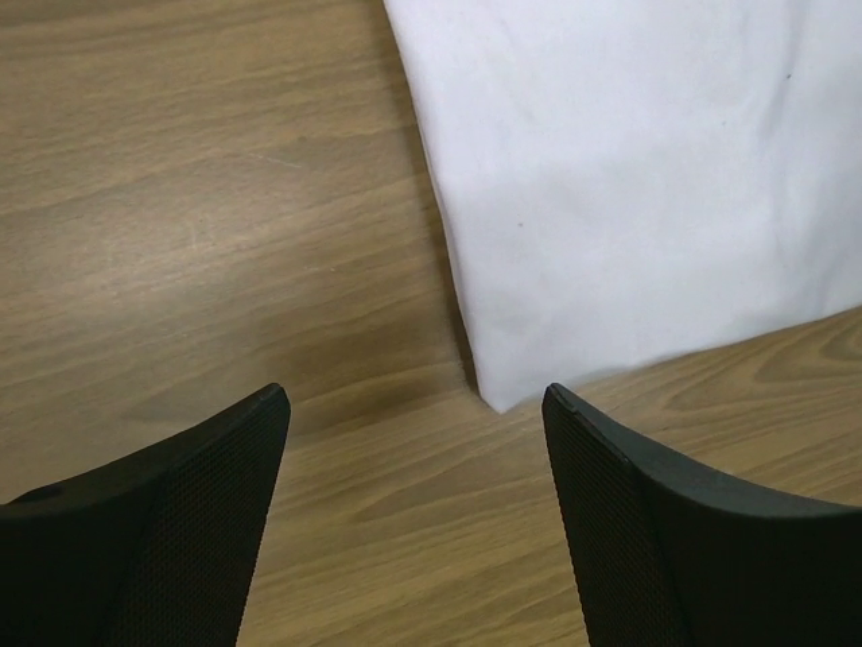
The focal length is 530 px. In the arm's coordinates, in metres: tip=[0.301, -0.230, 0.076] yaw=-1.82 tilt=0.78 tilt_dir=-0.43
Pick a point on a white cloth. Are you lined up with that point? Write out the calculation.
White cloth: at (644, 165)
Going straight down, the gripper lands at: (390, 360)
Gap right in the picture ≈ 0.092 m
Gap up in the picture ≈ 0.074 m
Picture right, in the arm's axes = (cos(yaw), sin(yaw)) = (cos(-1.82), sin(-1.82)) = (-0.247, -0.969)
Picture up, in the arm's axes = (-sin(yaw), cos(yaw)) = (0.969, -0.247)
Move = gap right × picture right + gap up × picture up = 0.092 × (-0.247, -0.969) + 0.074 × (0.969, -0.247) = (0.049, -0.107) m
Goal = tip + move = (0.301, -0.230) + (0.049, -0.107) = (0.350, -0.337) m
Length of the move = √(0.049² + (-0.107)²) = 0.118 m
Lined up (within 0.02 m)? 0.118 ≥ 0.02, so no
